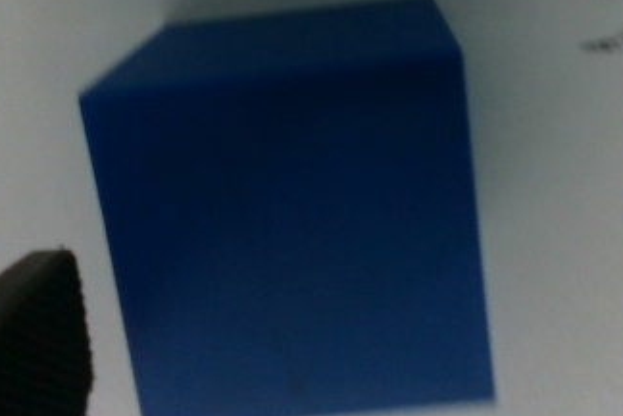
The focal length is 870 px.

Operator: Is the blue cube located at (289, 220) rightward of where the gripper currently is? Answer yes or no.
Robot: No
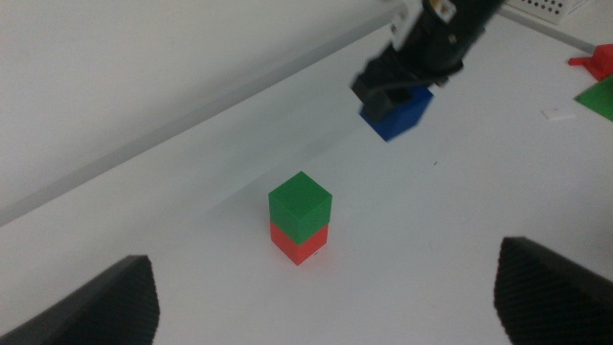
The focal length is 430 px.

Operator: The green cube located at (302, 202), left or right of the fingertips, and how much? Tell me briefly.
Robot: Looks like 8 mm to the left.
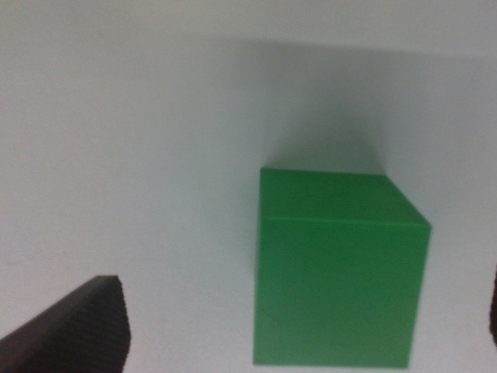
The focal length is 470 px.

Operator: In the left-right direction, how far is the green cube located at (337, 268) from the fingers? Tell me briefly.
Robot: Around 10 mm to the right.
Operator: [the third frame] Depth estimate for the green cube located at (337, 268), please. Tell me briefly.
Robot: Looks like 139 mm.
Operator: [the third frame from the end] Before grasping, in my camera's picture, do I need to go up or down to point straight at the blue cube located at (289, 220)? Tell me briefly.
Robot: Up, in the image.
